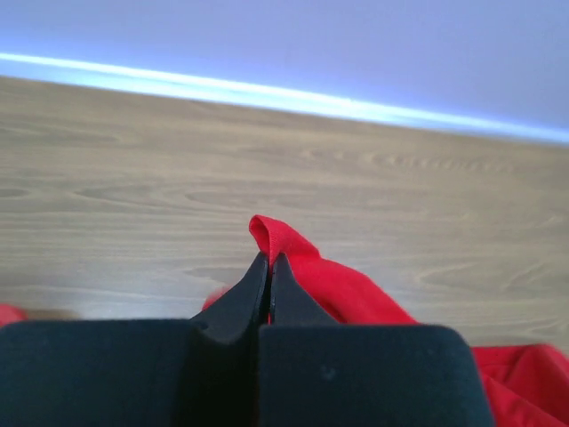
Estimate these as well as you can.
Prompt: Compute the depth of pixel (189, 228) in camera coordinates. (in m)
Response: About 0.42 meters.

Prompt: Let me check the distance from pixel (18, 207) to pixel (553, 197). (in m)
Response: About 0.74 meters.

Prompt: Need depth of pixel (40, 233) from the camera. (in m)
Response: About 0.38 meters.

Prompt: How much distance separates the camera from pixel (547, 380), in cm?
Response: About 41 centimeters.

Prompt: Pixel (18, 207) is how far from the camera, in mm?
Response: About 384 millimeters.

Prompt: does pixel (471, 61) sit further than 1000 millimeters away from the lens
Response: No.

